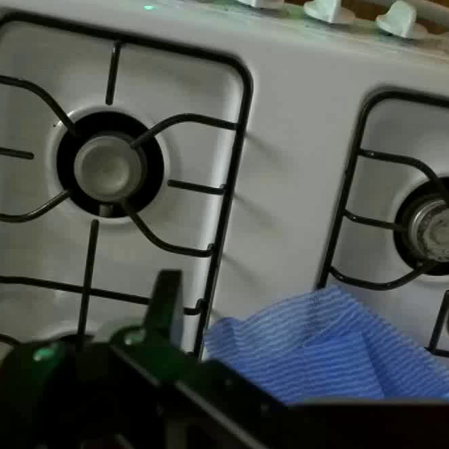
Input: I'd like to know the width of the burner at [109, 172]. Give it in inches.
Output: About 4.0 in.
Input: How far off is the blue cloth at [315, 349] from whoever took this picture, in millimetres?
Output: About 467 mm.
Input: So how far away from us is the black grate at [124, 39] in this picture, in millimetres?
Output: About 432 mm.
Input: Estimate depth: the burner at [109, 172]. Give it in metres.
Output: About 0.460 m.
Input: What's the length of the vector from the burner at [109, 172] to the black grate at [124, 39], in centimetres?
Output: About 11.6 cm.
